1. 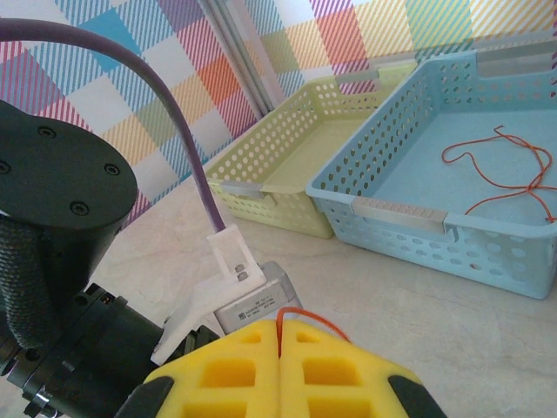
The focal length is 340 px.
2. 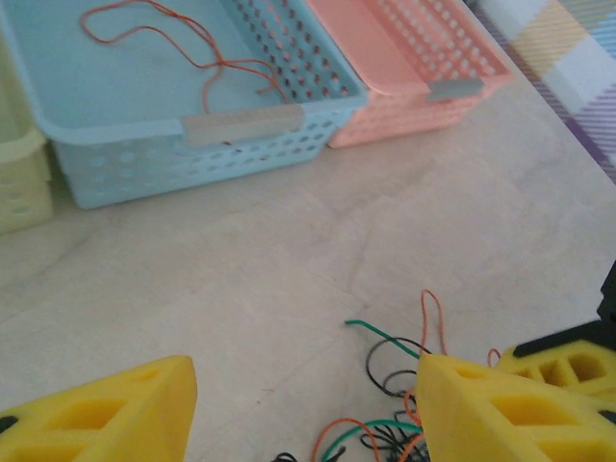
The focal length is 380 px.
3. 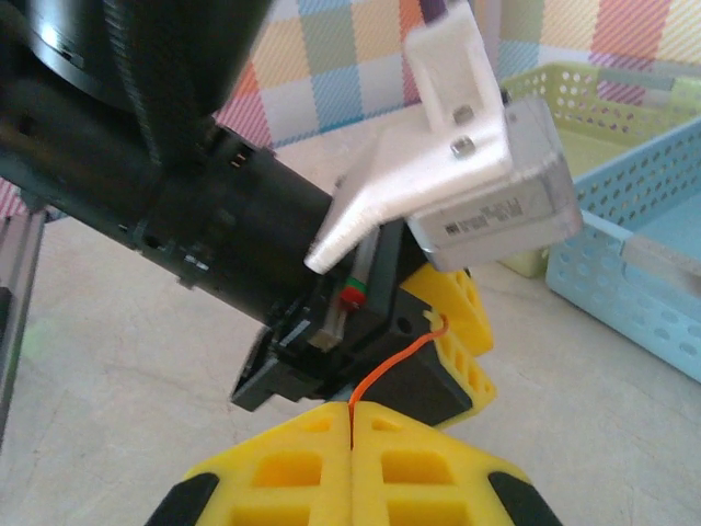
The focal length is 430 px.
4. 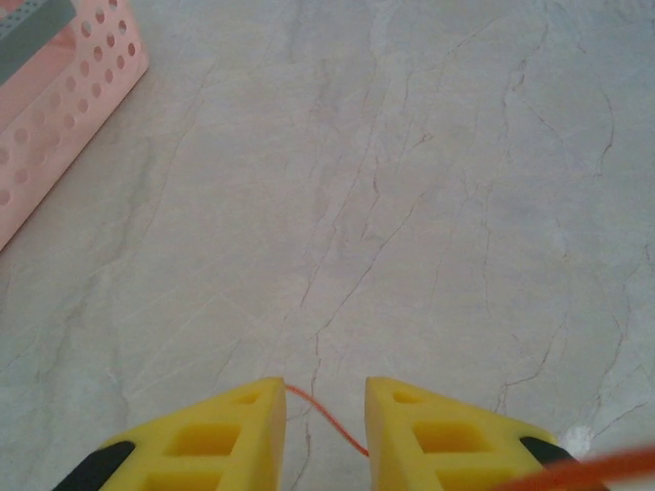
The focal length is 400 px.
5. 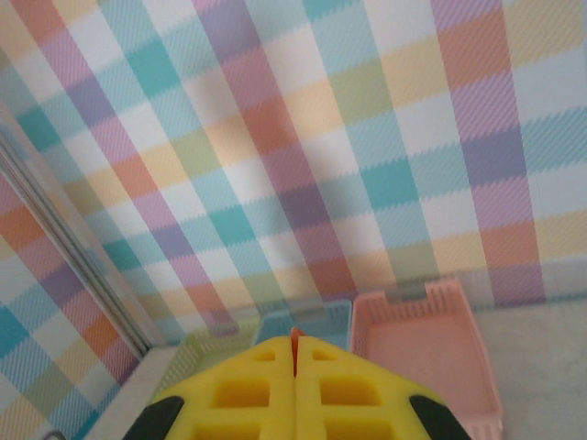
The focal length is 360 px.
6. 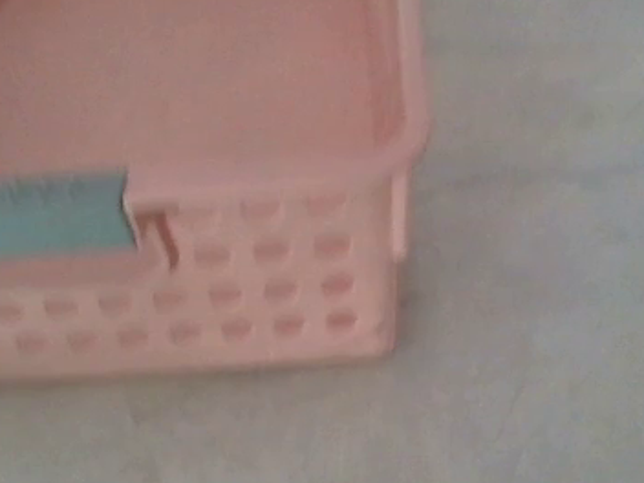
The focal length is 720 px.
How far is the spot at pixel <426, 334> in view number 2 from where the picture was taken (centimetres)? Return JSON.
{"answer_cm": 29.5}
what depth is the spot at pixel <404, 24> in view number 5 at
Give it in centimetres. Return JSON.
{"answer_cm": 54.1}
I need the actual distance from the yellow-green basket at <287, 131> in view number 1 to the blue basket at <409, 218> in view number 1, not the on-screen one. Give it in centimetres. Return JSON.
{"answer_cm": 37.1}
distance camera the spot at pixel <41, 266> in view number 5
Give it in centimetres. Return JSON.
{"answer_cm": 88.0}
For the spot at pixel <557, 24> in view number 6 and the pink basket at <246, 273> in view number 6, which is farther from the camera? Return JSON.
{"answer": "spot at pixel <557, 24> in view number 6"}
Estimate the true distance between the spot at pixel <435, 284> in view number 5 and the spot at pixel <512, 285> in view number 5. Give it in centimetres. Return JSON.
{"answer_cm": 15.0}
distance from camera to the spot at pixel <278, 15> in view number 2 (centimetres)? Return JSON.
{"answer_cm": 33.4}
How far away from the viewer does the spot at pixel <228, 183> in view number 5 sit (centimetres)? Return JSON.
{"answer_cm": 75.2}
